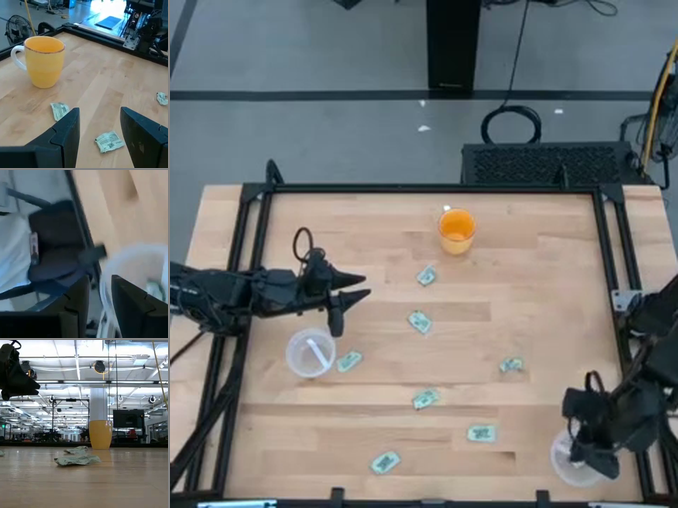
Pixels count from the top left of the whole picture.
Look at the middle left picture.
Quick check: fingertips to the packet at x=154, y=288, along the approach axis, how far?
It's 2.5 inches.
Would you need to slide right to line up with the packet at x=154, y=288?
yes
